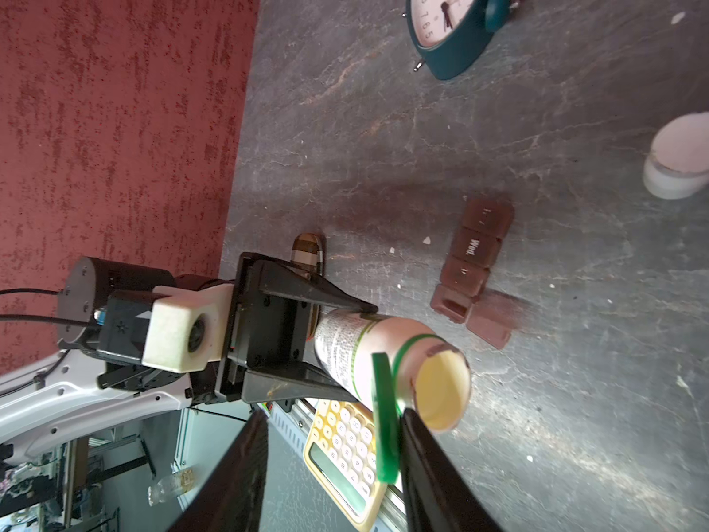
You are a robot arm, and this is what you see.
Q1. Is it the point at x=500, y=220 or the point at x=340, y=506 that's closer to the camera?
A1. the point at x=500, y=220

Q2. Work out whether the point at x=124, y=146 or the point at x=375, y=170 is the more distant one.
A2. the point at x=124, y=146

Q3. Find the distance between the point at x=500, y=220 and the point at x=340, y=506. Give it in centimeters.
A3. ~37.7 cm

